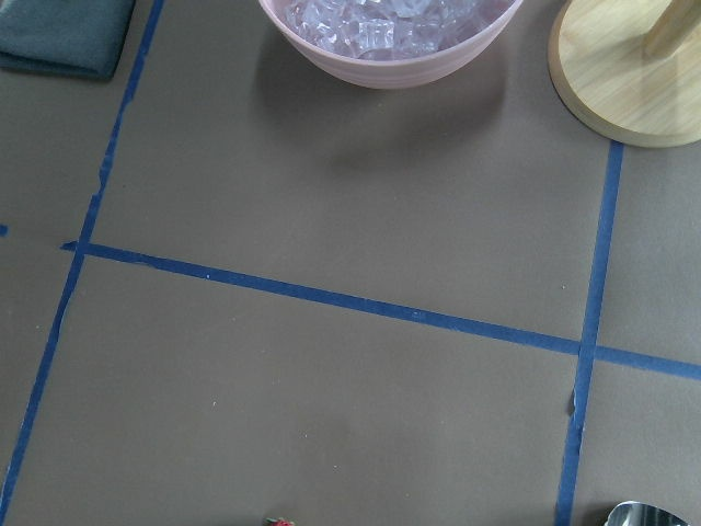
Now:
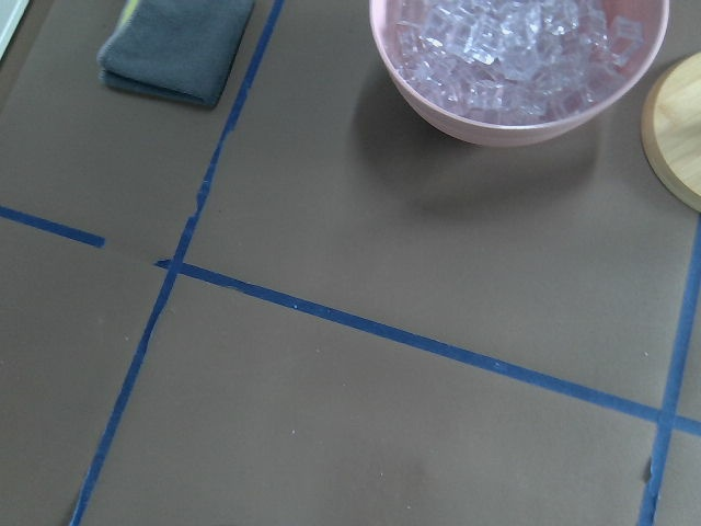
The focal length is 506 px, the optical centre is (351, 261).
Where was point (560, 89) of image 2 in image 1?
[453, 21]
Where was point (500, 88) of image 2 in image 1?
[389, 25]
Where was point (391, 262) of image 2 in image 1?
[303, 221]
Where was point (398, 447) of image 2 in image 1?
[321, 408]
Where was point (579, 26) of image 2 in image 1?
out of view
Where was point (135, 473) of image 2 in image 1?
[57, 463]
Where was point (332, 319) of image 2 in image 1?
[246, 285]
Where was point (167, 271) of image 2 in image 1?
[73, 253]
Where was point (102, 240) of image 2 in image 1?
[4, 228]
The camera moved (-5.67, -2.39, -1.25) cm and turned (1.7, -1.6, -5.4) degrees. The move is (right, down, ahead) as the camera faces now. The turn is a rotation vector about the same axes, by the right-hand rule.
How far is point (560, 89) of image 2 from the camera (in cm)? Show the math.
Match in image 1: (453, 21)
Lens distortion: small
Without the rotation = (453, 21) rotated by (-1.7, 1.6, 5.4) degrees = (488, 49)
Shift in x = 488 - 560 = -72 px
Pixels from centre = 488 - 351 = 137 px
Depth = (focal length * move right - pixels from centre * move ahead) / shift = (506 * (-5.67) - 137 * (-1.25)) / (-72) = (-2869.02 - (-171.25)) / (-72) = -2697.77 / (-72) = 37.5 cm
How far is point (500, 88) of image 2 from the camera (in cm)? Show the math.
Match in image 1: (389, 25)
Lens distortion: small
Without the rotation = (389, 25) rotated by (-1.7, 1.6, 5.4) degrees = (424, 48)
Shift in x = 424 - 500 = -76 px
Pixels from centre = 424 - 351 = 73 px
Depth = (focal length * move right - pixels from centre * move ahead) / shift = (506 * (-5.67) - 73 * (-1.25)) / (-76) = (-2869.02 - (-91.25)) / (-76) = -2777.77 / (-76) = 36.5 cm
